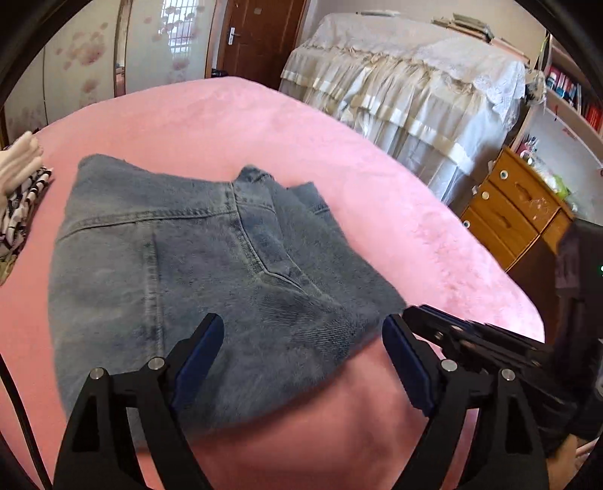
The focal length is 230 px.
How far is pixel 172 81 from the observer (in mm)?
1157

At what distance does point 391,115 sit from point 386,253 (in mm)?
852

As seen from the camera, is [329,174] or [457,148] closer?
[329,174]

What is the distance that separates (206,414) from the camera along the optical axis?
0.108 meters

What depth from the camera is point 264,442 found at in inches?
5.05

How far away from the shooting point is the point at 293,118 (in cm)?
52.8

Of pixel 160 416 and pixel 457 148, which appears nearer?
pixel 160 416

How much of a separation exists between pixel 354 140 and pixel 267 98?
1.214ft

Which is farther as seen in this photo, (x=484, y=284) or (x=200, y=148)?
(x=200, y=148)

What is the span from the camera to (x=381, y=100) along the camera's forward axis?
2.706 ft

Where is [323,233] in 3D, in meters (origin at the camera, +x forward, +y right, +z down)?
(0.238, 0.023, -0.023)

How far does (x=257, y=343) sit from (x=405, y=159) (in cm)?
99.0

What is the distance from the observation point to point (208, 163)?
342 millimetres

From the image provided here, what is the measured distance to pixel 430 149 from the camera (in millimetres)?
761

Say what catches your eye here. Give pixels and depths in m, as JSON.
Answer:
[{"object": "pink blanket", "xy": [302, 151], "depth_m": 0.410}]

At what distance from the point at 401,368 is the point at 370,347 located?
112mm

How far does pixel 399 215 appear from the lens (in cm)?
34.0

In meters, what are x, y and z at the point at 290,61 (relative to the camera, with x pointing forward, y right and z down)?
(1.206, -0.078, -1.370)
